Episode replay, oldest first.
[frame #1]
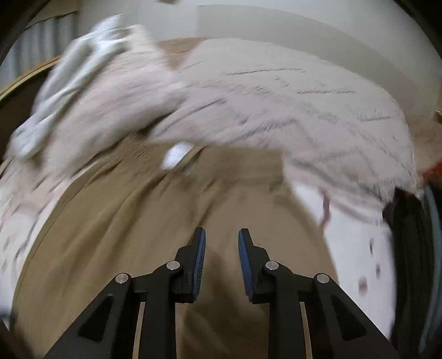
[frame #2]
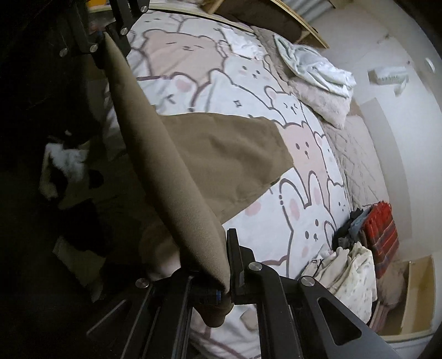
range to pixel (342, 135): 27.8 in.
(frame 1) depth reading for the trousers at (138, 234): 6.1 in.
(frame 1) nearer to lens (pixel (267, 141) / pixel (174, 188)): Pixel (174, 188).
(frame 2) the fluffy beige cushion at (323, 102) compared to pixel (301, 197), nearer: Pixel (301, 197).
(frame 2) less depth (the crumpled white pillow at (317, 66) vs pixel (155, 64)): Pixel (155, 64).
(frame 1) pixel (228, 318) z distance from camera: 4.6 in.
